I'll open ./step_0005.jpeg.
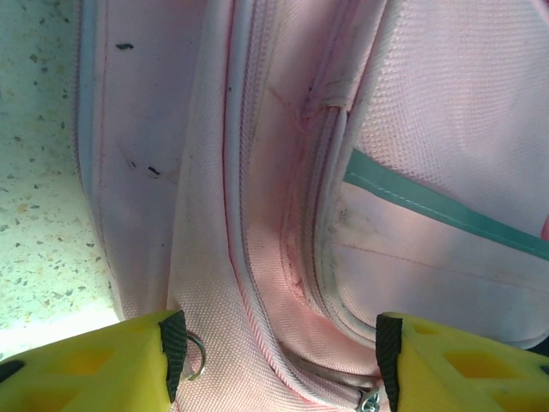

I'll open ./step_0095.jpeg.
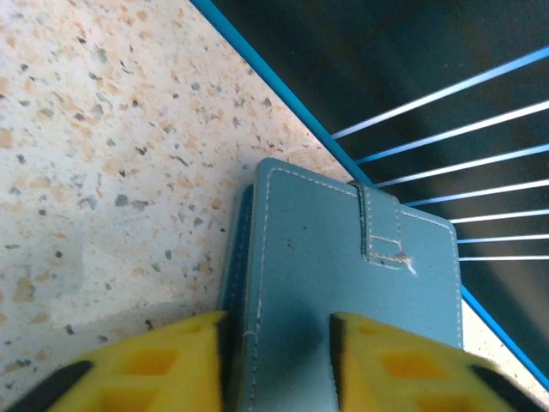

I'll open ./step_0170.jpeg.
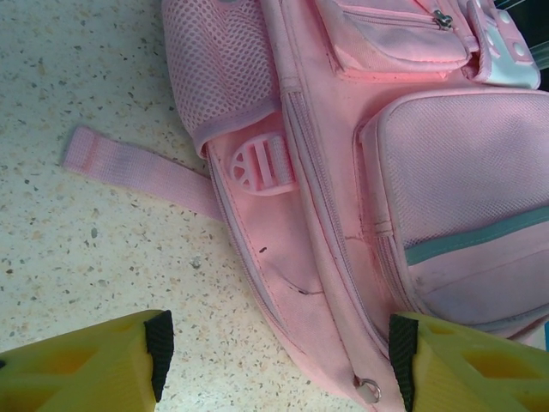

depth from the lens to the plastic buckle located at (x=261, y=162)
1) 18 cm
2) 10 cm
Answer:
1)
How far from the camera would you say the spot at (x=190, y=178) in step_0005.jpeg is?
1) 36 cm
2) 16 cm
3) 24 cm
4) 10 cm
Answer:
4)
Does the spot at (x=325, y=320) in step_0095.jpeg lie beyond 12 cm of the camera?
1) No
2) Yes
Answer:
1)
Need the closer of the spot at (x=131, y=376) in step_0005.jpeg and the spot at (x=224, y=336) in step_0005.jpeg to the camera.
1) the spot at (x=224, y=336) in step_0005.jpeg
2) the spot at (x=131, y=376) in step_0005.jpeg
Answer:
2)
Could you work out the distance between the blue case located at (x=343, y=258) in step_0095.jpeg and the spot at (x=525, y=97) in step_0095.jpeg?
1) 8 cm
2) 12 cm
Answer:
1)
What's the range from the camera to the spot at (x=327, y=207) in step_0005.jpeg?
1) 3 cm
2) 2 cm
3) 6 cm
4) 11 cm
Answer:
4)
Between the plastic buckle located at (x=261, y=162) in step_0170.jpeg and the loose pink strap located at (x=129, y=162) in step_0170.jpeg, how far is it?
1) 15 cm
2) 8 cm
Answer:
2)
